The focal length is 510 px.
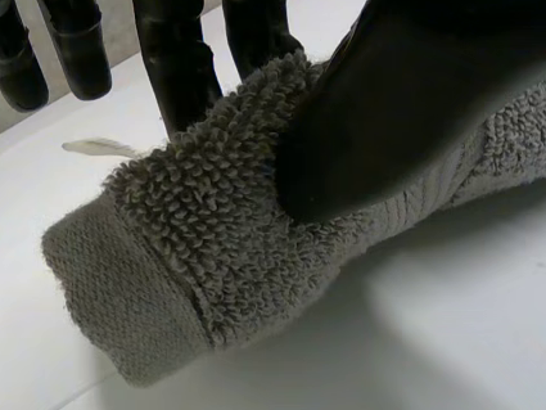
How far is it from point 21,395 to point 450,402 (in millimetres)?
182

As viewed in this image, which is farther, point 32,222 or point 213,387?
point 32,222

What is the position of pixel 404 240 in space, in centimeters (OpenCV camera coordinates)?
(5.2, 1.5, 20.4)

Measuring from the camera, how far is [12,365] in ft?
0.773

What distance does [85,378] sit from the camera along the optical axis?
0.210m

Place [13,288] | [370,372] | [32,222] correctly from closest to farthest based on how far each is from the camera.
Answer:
[370,372]
[13,288]
[32,222]

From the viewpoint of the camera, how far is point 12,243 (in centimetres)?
34.7

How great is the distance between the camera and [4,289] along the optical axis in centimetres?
29.8

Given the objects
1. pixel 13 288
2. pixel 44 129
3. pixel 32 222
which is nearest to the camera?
pixel 13 288

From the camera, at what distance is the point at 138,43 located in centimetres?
65.6

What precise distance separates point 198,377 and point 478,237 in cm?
11.8

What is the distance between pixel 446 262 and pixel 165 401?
0.384ft

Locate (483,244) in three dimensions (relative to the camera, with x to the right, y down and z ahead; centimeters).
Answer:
(7.7, 1.5, 18.9)

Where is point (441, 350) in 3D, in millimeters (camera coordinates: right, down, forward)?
(54, 47, 162)

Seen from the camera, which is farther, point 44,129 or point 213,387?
point 44,129

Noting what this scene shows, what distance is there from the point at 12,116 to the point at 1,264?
1.207ft

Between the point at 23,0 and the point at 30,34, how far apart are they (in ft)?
0.122

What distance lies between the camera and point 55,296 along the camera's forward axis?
10.65 inches

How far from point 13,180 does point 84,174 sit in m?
0.103

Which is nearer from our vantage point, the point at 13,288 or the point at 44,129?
the point at 13,288

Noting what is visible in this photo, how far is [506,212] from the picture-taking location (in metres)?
0.197

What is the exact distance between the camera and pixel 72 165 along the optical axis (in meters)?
0.417

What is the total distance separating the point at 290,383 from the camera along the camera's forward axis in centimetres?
17.1
